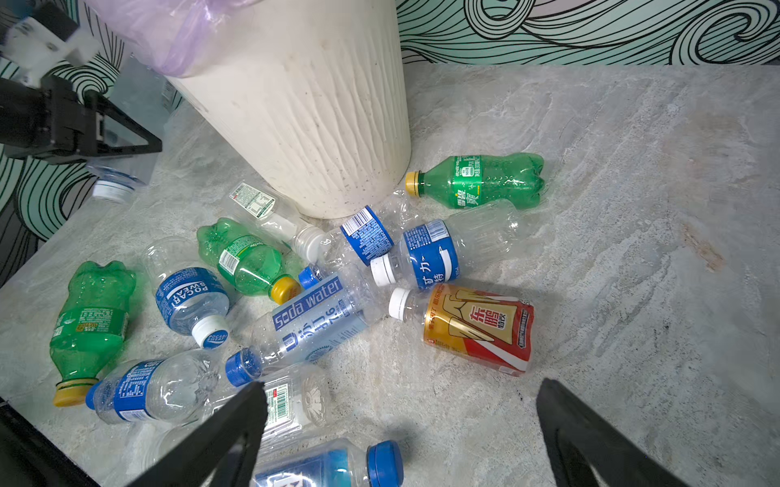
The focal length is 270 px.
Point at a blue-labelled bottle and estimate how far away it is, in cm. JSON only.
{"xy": [193, 303], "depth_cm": 30.5}
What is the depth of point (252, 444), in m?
0.087
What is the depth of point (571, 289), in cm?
28.8
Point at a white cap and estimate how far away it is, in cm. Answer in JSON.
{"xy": [399, 295], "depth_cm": 27.4}
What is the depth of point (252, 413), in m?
0.087
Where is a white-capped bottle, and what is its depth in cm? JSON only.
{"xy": [451, 247], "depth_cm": 27.1}
